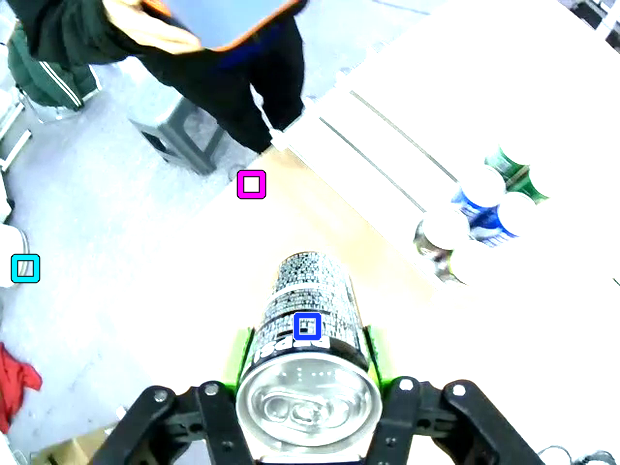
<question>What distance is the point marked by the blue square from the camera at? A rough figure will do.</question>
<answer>12 cm</answer>
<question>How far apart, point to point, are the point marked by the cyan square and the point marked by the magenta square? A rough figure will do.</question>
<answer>200 cm</answer>
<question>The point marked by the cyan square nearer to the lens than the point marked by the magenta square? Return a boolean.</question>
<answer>false</answer>
